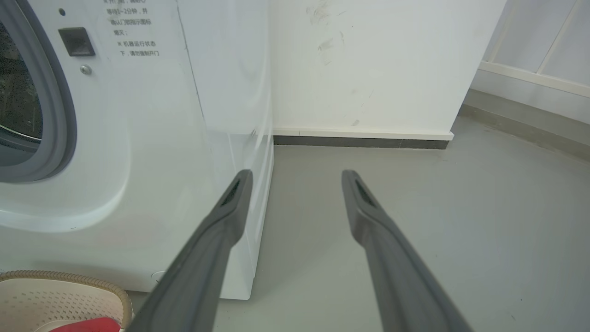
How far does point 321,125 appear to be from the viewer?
904 millimetres

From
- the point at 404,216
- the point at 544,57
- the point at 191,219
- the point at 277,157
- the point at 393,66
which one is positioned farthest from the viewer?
the point at 544,57

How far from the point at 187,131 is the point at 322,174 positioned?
2.087 feet

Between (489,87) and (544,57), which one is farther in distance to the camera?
(489,87)

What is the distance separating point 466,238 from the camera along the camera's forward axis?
0.595 m

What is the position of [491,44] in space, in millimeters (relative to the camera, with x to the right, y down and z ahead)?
(994, -597, 1107)

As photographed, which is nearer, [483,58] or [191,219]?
[191,219]

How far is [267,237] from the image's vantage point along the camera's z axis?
60.5cm

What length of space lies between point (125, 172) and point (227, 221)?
0.778 feet

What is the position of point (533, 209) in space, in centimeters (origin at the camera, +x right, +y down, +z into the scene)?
(73.8, 14.4, 67.2)

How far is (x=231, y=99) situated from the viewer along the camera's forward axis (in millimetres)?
286

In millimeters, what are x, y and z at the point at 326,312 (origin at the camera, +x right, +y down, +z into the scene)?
(65, 304, 459)

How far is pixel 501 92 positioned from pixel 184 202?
1.646 meters

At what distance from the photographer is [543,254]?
55.1 cm

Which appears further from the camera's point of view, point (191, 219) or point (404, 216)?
point (404, 216)

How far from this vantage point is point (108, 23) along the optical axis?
0.155m

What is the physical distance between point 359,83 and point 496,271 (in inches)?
25.72

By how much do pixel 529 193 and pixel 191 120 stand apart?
1.027 meters

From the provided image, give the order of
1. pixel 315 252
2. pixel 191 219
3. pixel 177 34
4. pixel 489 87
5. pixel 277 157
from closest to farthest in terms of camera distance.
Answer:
pixel 177 34, pixel 191 219, pixel 315 252, pixel 277 157, pixel 489 87

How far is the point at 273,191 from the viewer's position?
746 millimetres

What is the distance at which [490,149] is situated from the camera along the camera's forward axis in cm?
93.3

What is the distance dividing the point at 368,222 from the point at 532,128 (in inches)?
54.44

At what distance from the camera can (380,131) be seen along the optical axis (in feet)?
2.935
